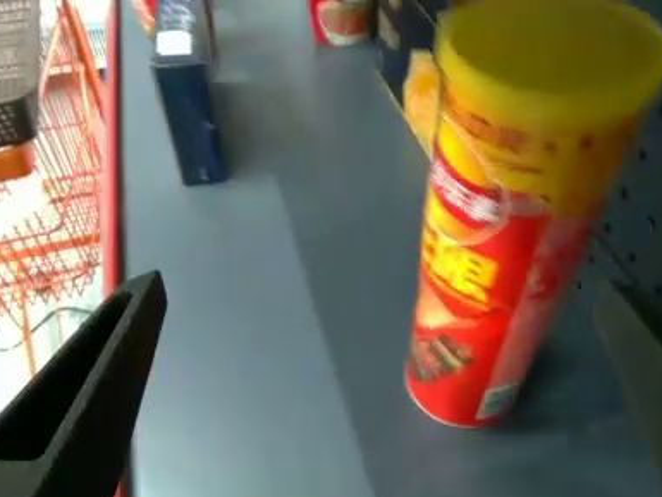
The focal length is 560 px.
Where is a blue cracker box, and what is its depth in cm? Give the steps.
Pixel: (184, 26)
Opposite edges: (160, 94), (210, 89)
Apparent size = √((210 − 160)² + (94 − 89)²) = 50 px
Physical size ≈ 3.7 cm
Distance = focal length × physical size / apparent size = 560 × 3.7 / 50 = 41.4 cm
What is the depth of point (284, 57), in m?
0.62
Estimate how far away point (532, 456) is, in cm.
32.7
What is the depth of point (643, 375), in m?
0.10
